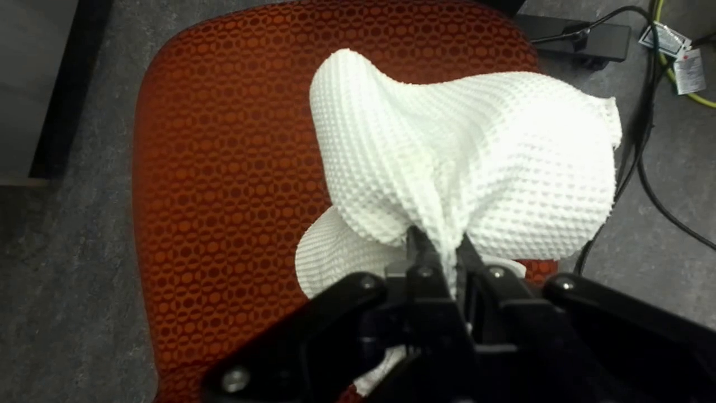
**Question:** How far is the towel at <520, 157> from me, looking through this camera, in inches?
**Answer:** approximately 6.1 inches

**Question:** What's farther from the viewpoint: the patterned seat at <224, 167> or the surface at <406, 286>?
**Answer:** the patterned seat at <224, 167>

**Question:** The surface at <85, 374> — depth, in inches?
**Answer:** approximately 41.4 inches

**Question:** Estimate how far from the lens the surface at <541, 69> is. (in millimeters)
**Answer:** approximately 506 millimeters

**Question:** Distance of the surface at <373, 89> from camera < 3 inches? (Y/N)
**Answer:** N

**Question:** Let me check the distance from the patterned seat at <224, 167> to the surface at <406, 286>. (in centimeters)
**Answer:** approximately 39.0 centimeters

